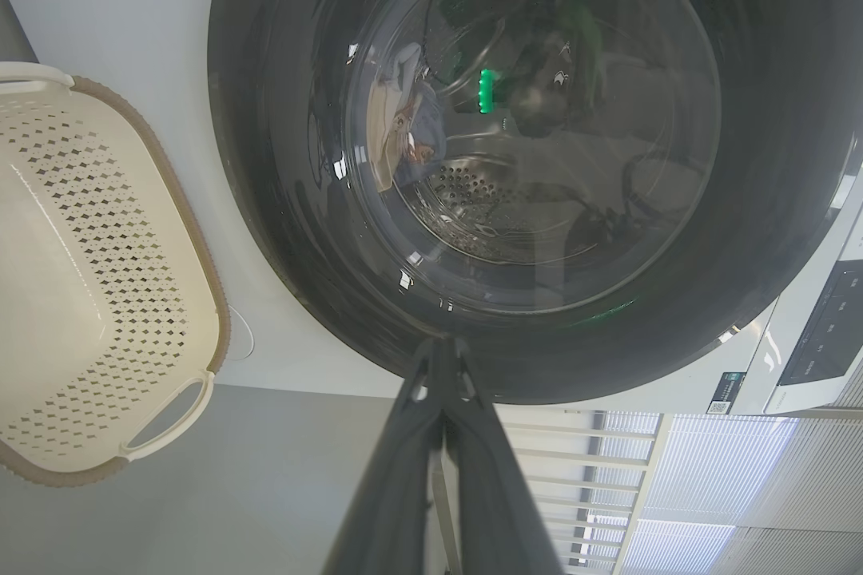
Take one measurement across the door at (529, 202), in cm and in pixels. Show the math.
True size ≈ 44.1 cm
Edge pixels: (236, 202), (829, 202)
Size in the image = 829 − 236 = 593 px
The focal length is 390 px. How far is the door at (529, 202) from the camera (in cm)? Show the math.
Depth = focal length × true size / size in the image = 390 × 44.1 / 593 = 29.0 cm
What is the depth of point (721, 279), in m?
0.304
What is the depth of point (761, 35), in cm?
23.8
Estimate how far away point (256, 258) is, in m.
0.412
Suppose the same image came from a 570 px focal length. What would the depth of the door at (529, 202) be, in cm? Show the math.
Depth = focal length × true size / size in the image = 570 × 44.1 / 593 = 42.4 cm
